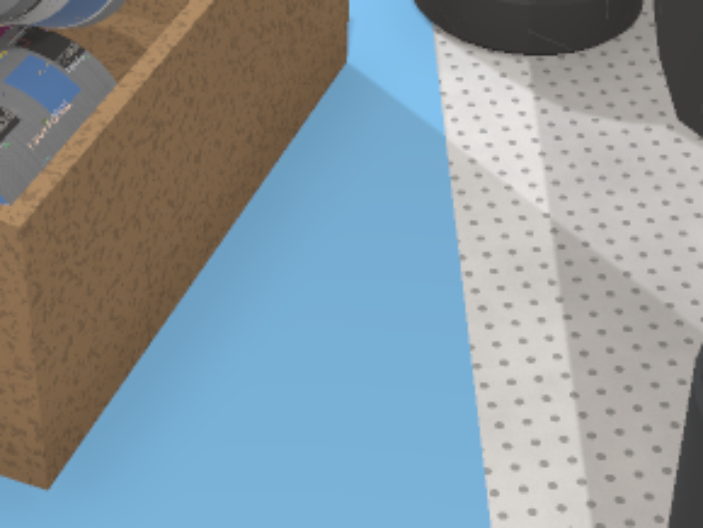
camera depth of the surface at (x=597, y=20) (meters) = 0.84
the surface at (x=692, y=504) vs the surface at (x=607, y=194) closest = surface at (x=692, y=504)
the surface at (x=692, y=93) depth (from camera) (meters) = 0.29
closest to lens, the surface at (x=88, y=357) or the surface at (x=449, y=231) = surface at (x=88, y=357)
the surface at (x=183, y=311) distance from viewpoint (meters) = 0.70
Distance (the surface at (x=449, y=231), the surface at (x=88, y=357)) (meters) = 0.18
